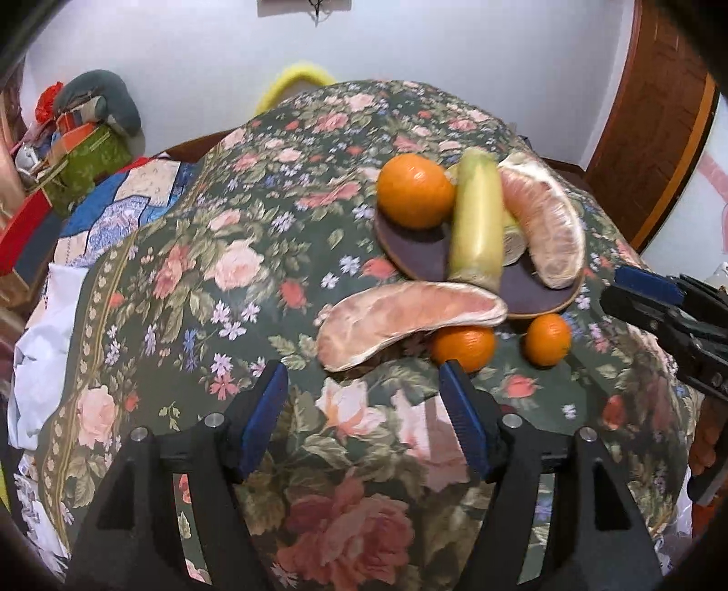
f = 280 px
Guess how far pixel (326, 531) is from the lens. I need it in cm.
8.8 centimeters

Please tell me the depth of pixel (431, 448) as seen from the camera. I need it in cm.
12.4 centimeters

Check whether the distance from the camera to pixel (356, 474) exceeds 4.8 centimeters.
yes

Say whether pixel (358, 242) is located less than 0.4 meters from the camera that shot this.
yes

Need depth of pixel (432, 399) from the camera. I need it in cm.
14.4 centimeters

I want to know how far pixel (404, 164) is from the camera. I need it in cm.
19.3 centimeters

